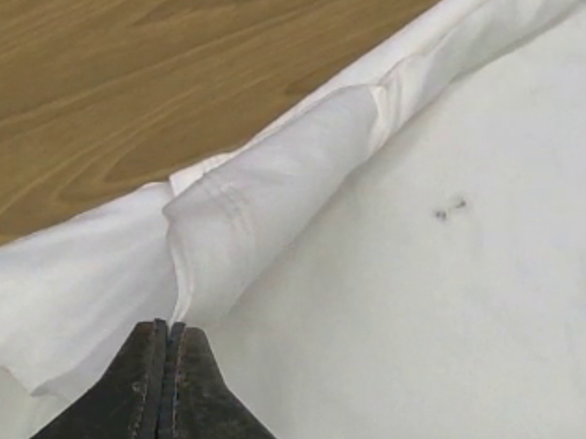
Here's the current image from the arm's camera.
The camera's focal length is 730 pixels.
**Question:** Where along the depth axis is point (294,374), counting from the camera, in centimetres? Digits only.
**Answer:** 29.8

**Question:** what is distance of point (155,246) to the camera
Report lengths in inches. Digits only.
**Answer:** 11.6

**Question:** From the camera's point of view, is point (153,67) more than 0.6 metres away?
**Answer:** No.

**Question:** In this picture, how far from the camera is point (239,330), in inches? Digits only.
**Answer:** 12.0

